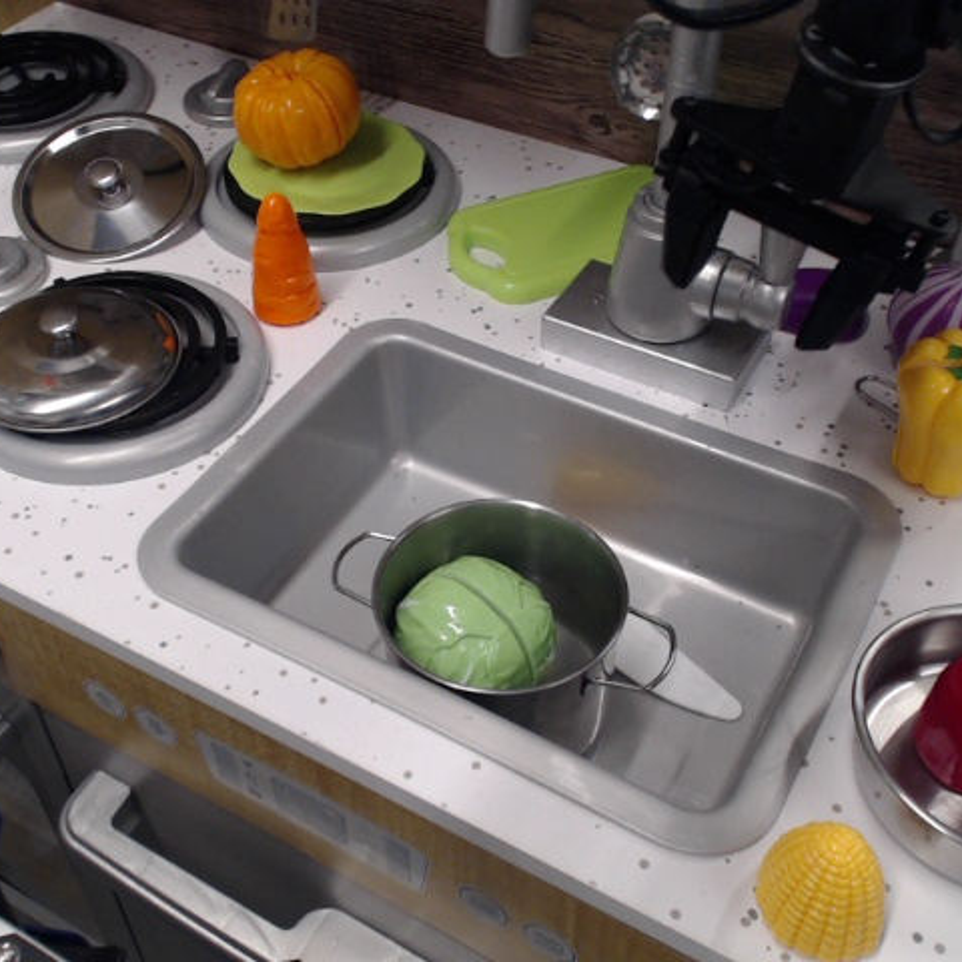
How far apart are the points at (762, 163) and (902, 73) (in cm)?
5.5
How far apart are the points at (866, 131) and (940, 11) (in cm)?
4.6
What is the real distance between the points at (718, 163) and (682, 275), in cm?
4.7
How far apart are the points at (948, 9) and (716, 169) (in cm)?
10.2
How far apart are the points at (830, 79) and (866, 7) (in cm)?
2.2
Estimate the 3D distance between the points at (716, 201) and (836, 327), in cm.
6.2
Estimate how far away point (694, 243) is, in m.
0.444
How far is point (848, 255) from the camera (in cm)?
41.2
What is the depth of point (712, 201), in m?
0.431
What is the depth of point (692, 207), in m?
0.433
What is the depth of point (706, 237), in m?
0.457
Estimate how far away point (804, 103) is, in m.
0.385
